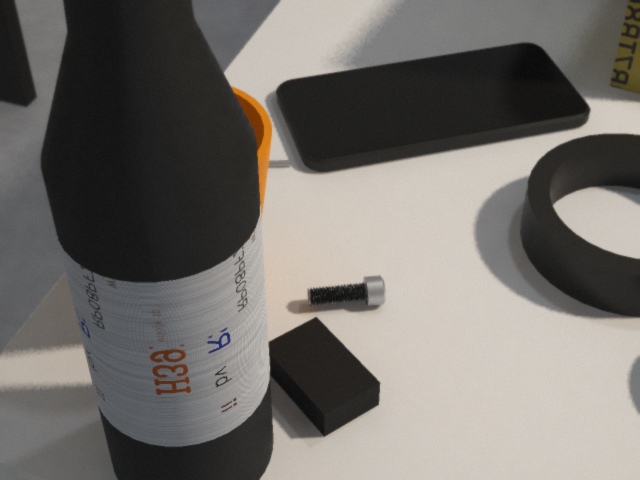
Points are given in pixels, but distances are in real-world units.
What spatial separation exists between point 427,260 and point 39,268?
129.6 cm

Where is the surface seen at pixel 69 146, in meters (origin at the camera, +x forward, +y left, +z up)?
(0.263, 0.064, 0.024)

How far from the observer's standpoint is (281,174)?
19.50 inches

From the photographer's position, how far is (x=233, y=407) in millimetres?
329

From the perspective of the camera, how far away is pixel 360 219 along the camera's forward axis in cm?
47.1

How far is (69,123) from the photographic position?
26.0 cm

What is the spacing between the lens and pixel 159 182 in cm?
26.1

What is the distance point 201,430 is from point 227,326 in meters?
0.044

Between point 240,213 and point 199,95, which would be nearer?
point 199,95

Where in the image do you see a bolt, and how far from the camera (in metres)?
(351, 292), 0.425 metres

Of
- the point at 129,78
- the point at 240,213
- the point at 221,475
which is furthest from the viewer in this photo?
the point at 221,475

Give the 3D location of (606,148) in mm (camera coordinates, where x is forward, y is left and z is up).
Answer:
(472, -132, 42)

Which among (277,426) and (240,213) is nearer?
(240,213)

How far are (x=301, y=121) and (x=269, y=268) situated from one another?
0.321 feet

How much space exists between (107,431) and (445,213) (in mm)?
198

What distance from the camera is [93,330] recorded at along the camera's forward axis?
30.4 cm

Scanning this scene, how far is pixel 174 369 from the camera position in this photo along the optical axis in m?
0.305

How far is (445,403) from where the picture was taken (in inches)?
15.48
